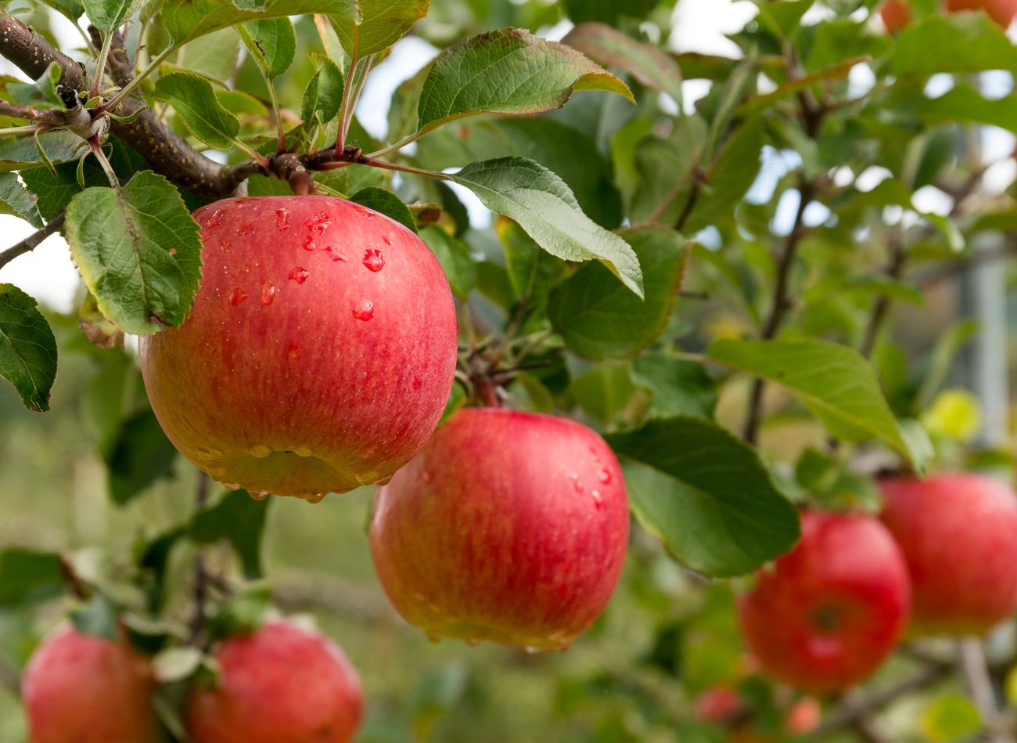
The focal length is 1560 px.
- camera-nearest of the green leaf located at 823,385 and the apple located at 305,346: the apple
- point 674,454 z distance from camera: 21 in
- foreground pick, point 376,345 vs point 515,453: point 376,345
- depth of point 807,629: 28 in
